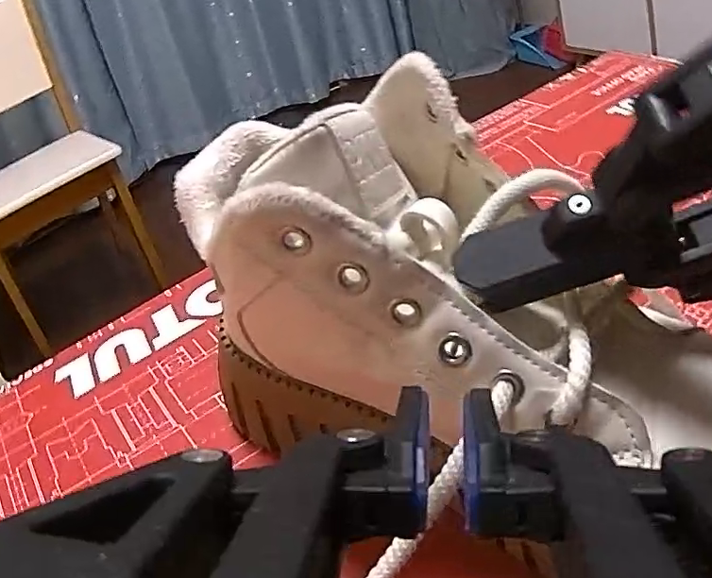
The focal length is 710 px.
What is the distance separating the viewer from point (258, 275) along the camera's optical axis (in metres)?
0.197

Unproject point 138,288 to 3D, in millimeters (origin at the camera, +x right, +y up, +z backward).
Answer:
(-589, -5, -1838)

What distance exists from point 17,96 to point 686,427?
1.910 meters

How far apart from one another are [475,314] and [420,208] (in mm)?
40

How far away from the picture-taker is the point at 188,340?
37.8 centimetres

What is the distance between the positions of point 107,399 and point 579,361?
26.1 centimetres

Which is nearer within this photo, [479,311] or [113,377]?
[479,311]

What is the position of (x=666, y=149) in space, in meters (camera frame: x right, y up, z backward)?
(0.067, 0.030, -0.139)

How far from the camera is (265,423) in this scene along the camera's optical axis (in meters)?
0.285

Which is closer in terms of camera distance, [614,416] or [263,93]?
[614,416]

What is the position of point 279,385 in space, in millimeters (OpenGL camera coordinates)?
(-29, -36, -263)

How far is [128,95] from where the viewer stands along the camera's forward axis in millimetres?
2290

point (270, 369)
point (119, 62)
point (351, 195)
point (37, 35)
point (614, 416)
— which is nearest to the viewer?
point (614, 416)

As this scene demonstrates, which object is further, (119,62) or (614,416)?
(119,62)

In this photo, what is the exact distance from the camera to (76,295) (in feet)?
6.222

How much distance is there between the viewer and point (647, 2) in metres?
1.847

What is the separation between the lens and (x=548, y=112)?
1.660ft

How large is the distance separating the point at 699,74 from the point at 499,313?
0.083 meters

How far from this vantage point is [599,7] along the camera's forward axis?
2.012 m

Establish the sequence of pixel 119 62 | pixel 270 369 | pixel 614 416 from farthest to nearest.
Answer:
1. pixel 119 62
2. pixel 270 369
3. pixel 614 416

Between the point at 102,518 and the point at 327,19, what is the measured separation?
2.719 m

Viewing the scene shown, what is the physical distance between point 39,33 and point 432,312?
1867mm

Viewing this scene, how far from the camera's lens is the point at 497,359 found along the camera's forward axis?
17.9cm
